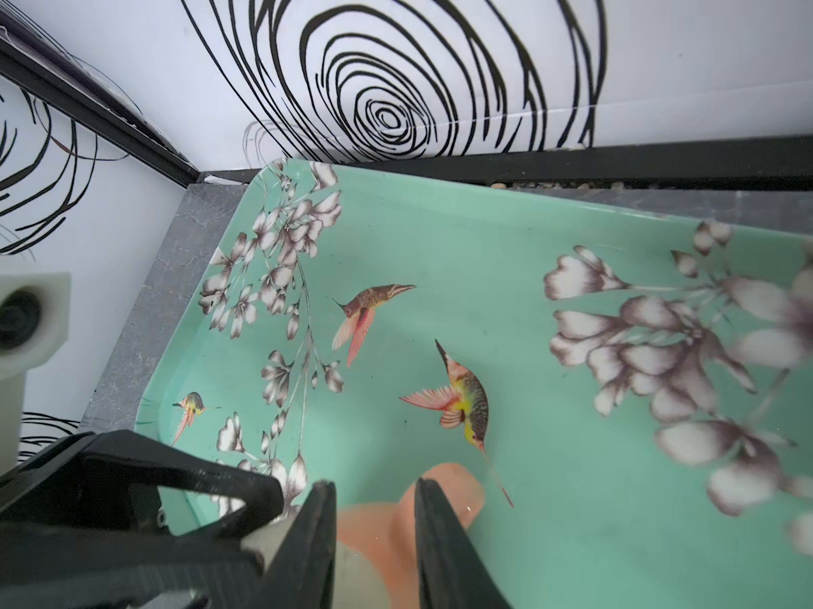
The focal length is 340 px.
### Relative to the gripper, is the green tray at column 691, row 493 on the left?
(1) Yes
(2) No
(2) No

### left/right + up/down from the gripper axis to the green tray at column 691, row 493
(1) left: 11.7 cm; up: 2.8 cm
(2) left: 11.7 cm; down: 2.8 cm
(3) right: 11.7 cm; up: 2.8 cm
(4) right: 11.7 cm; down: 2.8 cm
(4) right: 11.7 cm; down: 2.8 cm

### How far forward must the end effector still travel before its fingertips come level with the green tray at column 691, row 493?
2.2 cm

